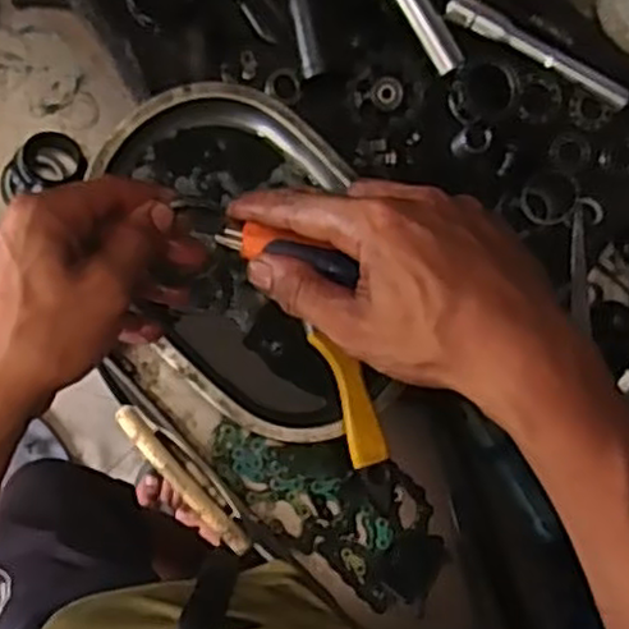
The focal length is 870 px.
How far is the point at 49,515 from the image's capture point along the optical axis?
29.72 inches

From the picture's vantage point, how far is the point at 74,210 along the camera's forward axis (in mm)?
405

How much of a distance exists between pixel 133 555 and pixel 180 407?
327 mm

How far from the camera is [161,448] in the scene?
0.613m

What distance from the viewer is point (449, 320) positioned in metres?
0.366

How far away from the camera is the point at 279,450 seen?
524 millimetres

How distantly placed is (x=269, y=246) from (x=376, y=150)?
0.159 meters

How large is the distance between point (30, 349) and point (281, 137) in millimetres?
227

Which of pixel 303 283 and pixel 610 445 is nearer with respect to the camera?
pixel 610 445

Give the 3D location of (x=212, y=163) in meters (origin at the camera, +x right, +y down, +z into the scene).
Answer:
(-0.062, -0.091, 0.538)

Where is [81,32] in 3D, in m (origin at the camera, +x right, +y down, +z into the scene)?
(-0.143, -0.170, 0.544)

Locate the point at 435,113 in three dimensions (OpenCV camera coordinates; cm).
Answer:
(7.4, -12.3, 56.1)

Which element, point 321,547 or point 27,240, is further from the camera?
point 321,547

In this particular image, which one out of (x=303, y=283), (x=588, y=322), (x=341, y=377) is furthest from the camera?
(x=588, y=322)

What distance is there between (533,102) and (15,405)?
37.7cm

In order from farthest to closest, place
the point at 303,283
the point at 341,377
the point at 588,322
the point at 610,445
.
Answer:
the point at 588,322
the point at 341,377
the point at 303,283
the point at 610,445

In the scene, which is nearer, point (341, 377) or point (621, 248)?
point (341, 377)

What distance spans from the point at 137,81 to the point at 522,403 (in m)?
0.316

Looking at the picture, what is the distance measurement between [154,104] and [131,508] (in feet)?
1.615

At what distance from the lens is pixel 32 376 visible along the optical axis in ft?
1.209

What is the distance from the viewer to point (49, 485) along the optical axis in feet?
2.652

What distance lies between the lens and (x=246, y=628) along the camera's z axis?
1.575 feet

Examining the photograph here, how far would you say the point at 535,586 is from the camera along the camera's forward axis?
1.722 feet
